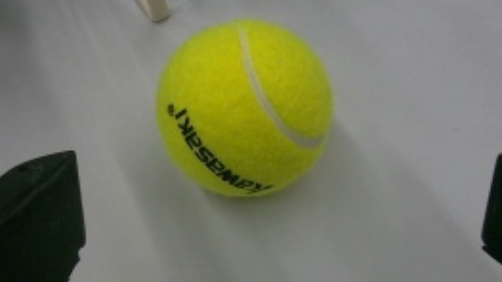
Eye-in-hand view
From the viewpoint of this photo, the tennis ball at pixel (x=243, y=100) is 12.9 cm away.
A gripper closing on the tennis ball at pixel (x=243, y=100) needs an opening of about 6.0 cm.
